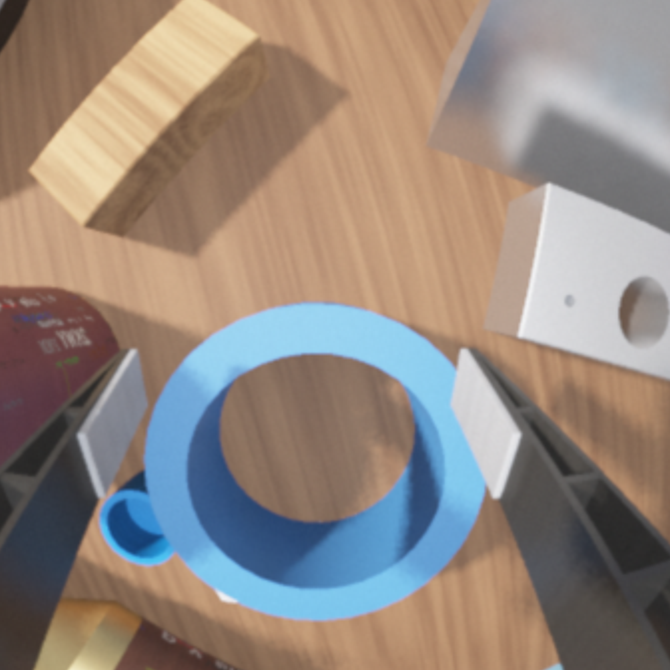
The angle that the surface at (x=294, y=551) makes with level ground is 90 degrees.
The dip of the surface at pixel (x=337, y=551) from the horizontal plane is 90 degrees.
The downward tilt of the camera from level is 85 degrees.
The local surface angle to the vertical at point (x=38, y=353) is 0 degrees.
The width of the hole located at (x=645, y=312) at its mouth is 2.6 centimetres.
